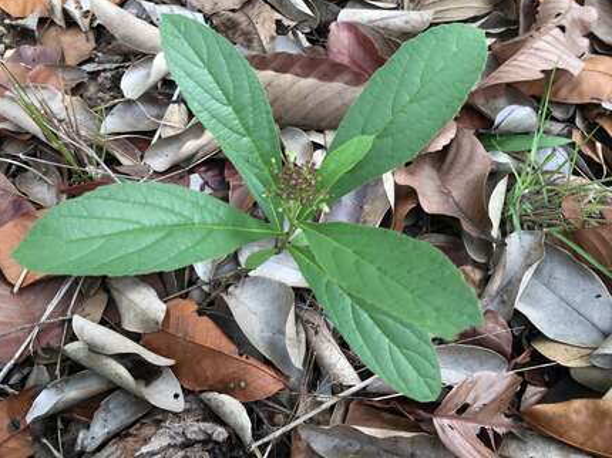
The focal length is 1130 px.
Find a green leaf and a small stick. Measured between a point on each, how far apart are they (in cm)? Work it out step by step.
Green leaf: at (137, 231), depth ≈ 54.0 cm
Small stick: at (312, 413), depth ≈ 59.4 cm
Offset across the image ≈ 12.9 cm
Depth offset = 59.4 − 54.0 = 5.4 cm
Straight-line distance = √(offset across the image² + depth offset²) = √(12.9² + 5.4²) = 14.0 cm
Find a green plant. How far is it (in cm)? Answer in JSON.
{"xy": [292, 195], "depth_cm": 54.9}
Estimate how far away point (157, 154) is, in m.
0.670
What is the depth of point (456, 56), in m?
0.580
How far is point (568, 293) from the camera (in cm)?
63.7
